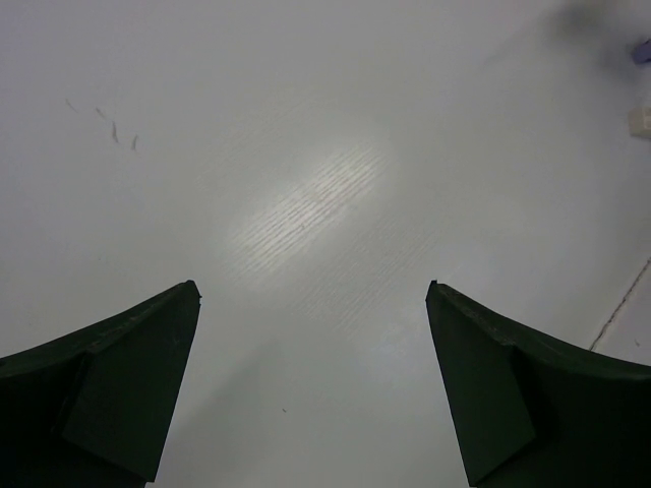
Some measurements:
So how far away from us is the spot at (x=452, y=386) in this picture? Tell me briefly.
It's 12.4 centimetres away.
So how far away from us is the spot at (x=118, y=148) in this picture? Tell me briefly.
It's 33.1 centimetres away.
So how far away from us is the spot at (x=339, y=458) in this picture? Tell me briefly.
It's 34.5 centimetres away.
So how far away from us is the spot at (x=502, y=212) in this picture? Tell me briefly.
It's 43.9 centimetres away.
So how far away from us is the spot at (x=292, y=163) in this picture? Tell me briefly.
It's 37.4 centimetres away.
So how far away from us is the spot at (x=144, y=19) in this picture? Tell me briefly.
It's 35.4 centimetres away.
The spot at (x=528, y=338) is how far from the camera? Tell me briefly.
The camera is 9.1 centimetres from the spot at (x=528, y=338).
